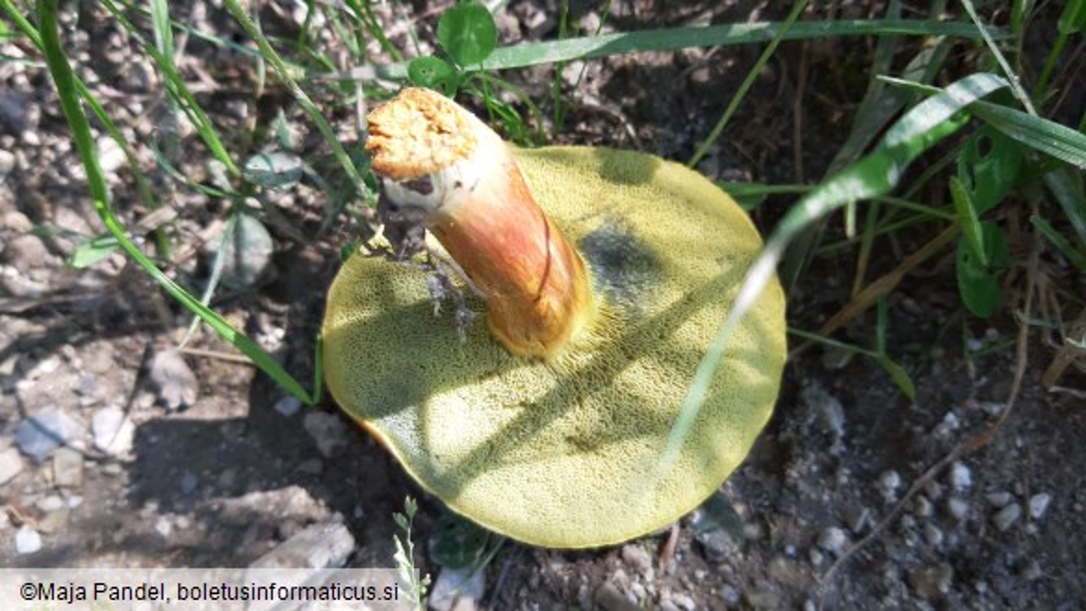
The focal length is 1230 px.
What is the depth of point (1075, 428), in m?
0.227
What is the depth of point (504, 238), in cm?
18.7
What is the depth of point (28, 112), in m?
0.249
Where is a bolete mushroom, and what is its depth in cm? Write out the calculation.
Position in the image: (554, 327)
Edges: (368, 149), (728, 472)
Span in the image = √((728 − 368)² + (472 − 149)²) = 484 px
True span ≈ 8.3 cm
Depth = focal length × true span / span in the image = 1230 × 8.3 / 484 = 21.1 cm
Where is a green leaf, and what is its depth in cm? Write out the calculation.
Position in the image: (981, 273)
Edges: (975, 314), (992, 223)
Span in the image = √((992 − 975)² + (314 − 223)²) = 93 px
True span ≈ 1.7 cm
Depth = focal length × true span / span in the image = 1230 × 1.7 / 93 = 22.5 cm
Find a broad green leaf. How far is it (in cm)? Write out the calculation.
Position in the image: (988, 168)
Edges: (981, 214), (995, 130)
Span in the image = √((995 − 981)² + (214 − 130)²) = 85 px
True span ≈ 1.5 cm
Depth = focal length × true span / span in the image = 1230 × 1.5 / 85 = 21.7 cm
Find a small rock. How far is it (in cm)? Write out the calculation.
Position in the image: (312, 548)
Edges: (251, 565), (353, 537)
Span in the image = √((353 − 251)² + (565 − 537)²) = 106 px
True span ≈ 2.0 cm
Depth = focal length × true span / span in the image = 1230 × 2.0 / 106 = 23.2 cm
